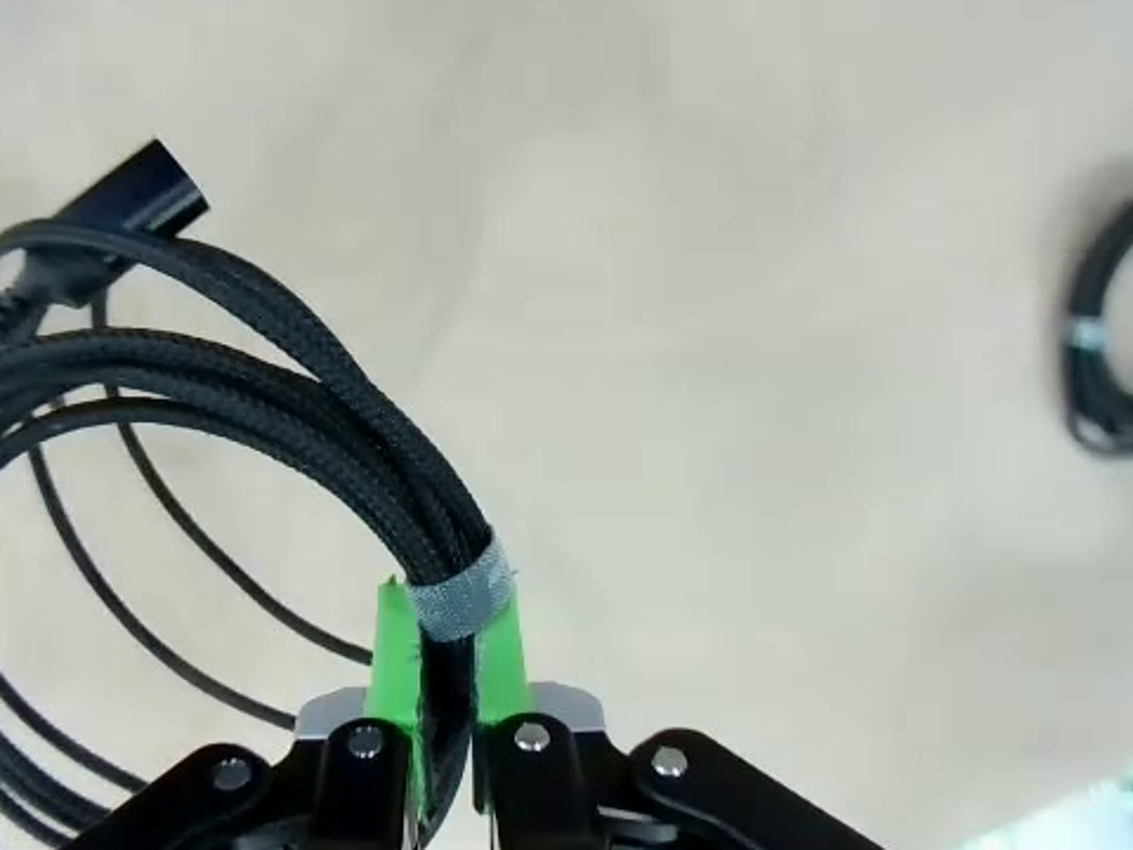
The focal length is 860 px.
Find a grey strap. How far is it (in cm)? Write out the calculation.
Location: (456, 605)
Edge pixels: (419, 623), (514, 570)
Size in the image = √((514 - 419)² + (623 - 570)²) = 109 px
Real size ≈ 1.7 cm
Depth = focal length · real size / size in the image = 860 · 1.7 / 109 = 13.4 cm
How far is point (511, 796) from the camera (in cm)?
9.4
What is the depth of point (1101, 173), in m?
0.280
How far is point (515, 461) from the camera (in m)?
0.316
